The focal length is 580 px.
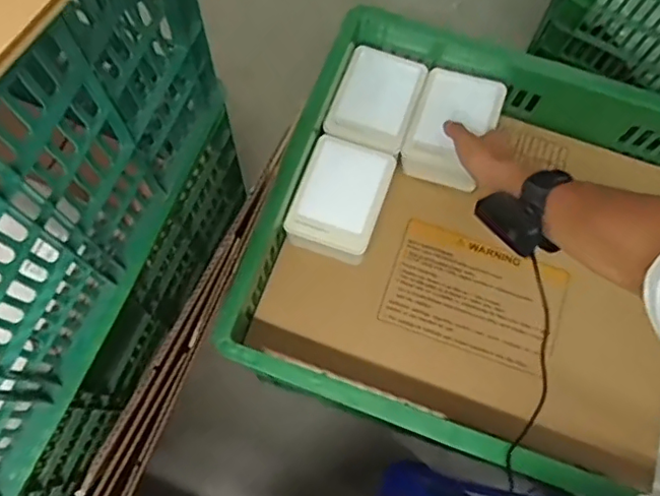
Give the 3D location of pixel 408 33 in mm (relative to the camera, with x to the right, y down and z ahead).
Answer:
(98, -268, 729)

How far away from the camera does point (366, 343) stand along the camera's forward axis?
696 mm

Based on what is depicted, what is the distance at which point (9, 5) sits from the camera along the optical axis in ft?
0.780

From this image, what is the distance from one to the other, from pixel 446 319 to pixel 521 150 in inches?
9.86

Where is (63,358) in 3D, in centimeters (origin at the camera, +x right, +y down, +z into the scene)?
(-26.9, 11.1, 59.0)

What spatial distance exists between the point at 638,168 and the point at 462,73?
0.271 metres

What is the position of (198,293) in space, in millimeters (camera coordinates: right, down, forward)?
(-121, 42, 538)

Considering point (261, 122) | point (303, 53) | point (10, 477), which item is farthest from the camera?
point (303, 53)

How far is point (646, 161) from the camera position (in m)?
0.782

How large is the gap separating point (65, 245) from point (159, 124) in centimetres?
16.4

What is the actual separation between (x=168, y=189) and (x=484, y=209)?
347mm

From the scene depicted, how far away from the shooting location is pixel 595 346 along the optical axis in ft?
2.249

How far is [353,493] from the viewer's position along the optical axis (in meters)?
0.910

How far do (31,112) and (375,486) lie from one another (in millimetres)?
739

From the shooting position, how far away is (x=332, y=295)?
2.330 ft

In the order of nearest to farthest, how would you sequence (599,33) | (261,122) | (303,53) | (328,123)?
(328,123), (599,33), (261,122), (303,53)

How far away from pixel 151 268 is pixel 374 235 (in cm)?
27.8

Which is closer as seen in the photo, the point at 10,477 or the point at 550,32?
the point at 10,477

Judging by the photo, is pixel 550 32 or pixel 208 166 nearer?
pixel 208 166

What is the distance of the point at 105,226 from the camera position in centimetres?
57.6

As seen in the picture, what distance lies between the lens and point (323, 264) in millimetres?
720

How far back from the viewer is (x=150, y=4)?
1.611 ft

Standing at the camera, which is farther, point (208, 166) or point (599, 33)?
point (599, 33)
